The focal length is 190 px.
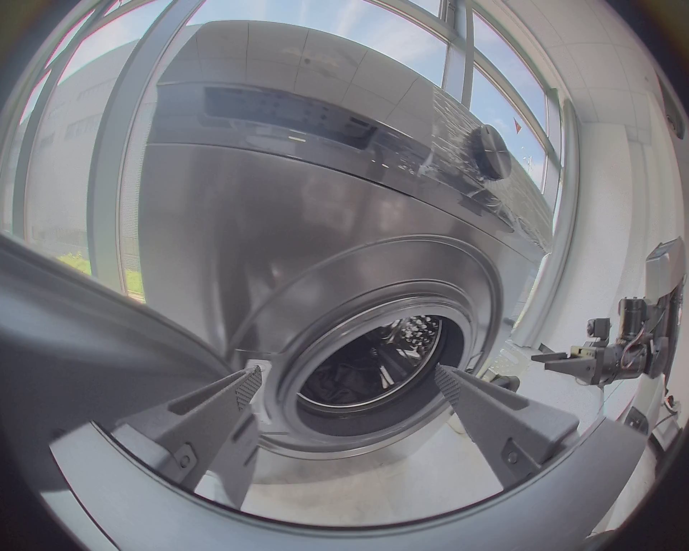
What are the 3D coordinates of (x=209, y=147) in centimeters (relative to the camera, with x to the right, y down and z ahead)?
(-8.8, -8.4, 9.1)

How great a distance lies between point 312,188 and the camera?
0.395 feet

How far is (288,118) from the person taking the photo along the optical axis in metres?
0.097

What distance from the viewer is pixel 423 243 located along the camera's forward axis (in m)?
0.165

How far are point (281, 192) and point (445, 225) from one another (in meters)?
0.147

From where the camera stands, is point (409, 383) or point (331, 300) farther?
point (409, 383)

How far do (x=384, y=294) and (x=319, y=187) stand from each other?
4.46 inches

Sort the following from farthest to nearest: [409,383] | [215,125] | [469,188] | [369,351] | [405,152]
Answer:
[369,351] → [409,383] → [469,188] → [405,152] → [215,125]

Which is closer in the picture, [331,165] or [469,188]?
[331,165]

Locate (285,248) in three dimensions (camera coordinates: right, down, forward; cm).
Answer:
(-4.3, -1.9, 13.1)

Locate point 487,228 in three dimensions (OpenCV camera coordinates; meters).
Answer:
(0.164, -0.053, 0.177)

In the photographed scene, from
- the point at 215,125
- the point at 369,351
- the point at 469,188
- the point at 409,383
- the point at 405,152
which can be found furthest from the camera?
the point at 369,351

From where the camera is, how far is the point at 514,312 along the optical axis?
283 mm

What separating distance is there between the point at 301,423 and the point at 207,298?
23.0cm

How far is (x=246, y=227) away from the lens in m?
0.118

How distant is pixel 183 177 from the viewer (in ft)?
0.301

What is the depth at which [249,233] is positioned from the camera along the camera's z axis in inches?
4.71

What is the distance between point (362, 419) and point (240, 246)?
40.2 cm

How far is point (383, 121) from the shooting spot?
106 mm

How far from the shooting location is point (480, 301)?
234 millimetres

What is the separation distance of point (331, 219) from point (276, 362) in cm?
14.8

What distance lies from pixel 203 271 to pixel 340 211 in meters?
0.112

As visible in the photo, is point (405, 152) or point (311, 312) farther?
point (311, 312)
